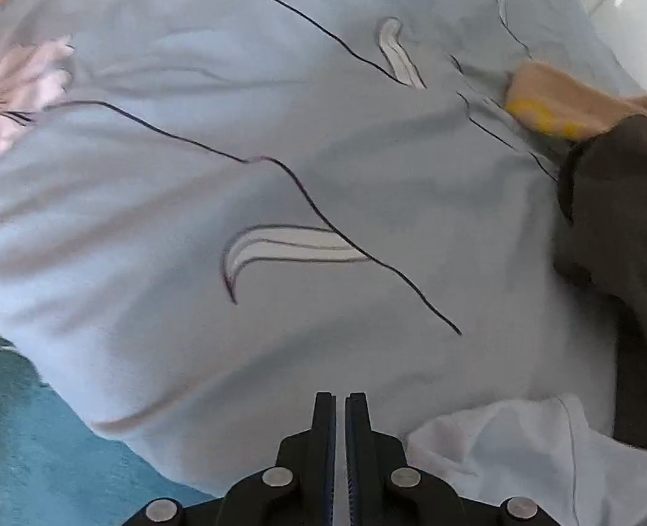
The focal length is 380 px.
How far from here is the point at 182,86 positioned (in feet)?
0.54

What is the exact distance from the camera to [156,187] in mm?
137

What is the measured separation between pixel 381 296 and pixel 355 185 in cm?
5.5

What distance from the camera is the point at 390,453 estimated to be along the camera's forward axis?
81mm

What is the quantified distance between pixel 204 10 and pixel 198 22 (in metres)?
0.01

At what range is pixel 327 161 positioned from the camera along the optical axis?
0.18 meters

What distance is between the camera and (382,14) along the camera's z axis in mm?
251

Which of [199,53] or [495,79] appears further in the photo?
[495,79]

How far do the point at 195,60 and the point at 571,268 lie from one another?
0.25m

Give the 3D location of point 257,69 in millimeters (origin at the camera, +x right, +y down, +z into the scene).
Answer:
(-36, -106, 184)

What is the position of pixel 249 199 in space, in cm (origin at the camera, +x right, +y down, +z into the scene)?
(-3.0, -2.6, 15.0)

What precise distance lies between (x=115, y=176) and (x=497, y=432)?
0.628 feet

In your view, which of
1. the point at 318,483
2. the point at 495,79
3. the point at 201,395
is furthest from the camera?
the point at 495,79

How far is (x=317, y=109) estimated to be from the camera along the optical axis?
187mm

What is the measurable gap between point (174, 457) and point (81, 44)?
213 mm

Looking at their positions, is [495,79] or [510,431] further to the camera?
[495,79]

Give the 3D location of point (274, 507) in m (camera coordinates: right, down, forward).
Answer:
(-0.010, 0.048, 0.062)

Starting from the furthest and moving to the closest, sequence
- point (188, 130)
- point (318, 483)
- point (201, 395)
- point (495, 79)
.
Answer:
point (495, 79), point (188, 130), point (201, 395), point (318, 483)

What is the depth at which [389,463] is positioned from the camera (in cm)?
7.7

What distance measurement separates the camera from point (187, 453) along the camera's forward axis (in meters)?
0.11

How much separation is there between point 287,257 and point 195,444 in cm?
7.9

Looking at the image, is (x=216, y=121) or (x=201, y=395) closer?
(x=201, y=395)

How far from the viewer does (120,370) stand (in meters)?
0.11
